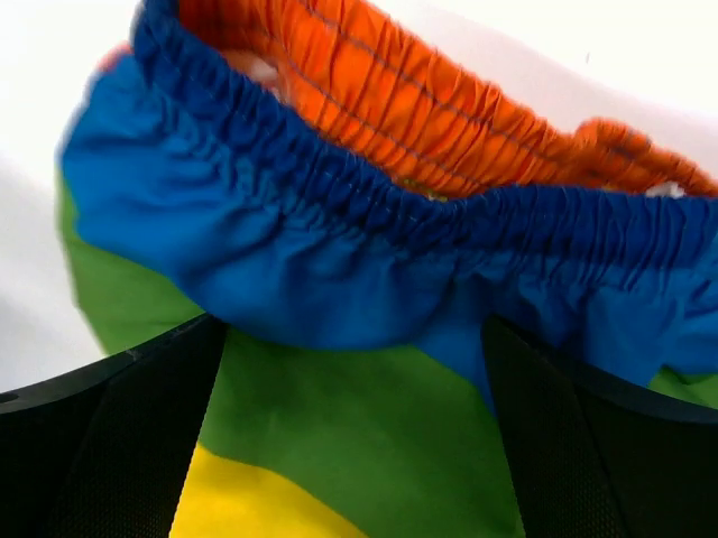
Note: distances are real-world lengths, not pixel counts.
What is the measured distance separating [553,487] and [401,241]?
0.242ft

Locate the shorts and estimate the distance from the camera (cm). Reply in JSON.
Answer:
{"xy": [337, 224], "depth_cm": 13.1}

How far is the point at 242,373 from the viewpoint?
0.521ft

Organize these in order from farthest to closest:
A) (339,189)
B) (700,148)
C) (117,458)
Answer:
(700,148), (339,189), (117,458)

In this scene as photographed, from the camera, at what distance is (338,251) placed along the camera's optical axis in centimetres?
13.3

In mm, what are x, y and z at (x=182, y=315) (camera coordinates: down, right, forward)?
(17, -64, 154)

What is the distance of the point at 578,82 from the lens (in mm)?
182

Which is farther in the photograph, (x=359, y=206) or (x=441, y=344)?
(x=441, y=344)

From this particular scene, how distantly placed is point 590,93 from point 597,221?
8.7 centimetres

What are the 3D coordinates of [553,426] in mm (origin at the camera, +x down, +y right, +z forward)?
(34, 40, 93)

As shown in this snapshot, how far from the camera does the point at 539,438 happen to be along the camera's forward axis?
101 mm

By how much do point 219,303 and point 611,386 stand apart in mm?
104

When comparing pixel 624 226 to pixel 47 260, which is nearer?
pixel 624 226

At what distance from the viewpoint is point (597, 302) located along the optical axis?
129 mm

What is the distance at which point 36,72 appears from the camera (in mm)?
200

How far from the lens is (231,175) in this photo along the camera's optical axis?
0.127 meters

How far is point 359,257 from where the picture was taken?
0.135m

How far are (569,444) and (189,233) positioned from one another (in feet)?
0.357
